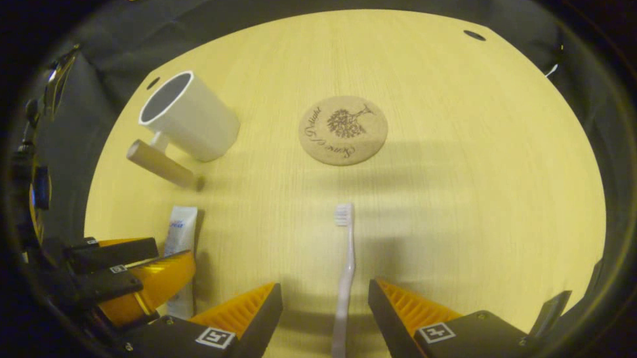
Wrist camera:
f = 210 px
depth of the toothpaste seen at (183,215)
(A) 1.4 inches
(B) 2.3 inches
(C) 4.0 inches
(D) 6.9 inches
(D) 6.9 inches
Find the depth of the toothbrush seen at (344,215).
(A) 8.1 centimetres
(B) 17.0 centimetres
(B) 17.0 centimetres
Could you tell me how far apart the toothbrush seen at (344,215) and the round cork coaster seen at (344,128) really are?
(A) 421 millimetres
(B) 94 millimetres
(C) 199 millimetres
(B) 94 millimetres
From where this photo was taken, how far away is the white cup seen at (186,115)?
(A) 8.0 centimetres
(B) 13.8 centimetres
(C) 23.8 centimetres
(B) 13.8 centimetres
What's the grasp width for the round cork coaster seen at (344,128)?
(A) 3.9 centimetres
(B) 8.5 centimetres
(B) 8.5 centimetres
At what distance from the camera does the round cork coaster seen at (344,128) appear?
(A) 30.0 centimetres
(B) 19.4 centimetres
(B) 19.4 centimetres
